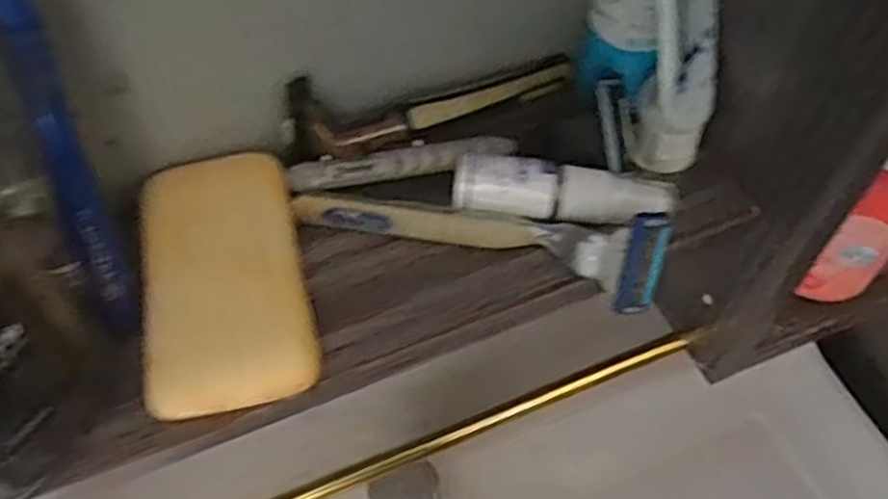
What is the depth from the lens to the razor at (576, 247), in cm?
26.7
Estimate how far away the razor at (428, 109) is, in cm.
29.3
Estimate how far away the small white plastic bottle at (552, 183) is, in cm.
27.1
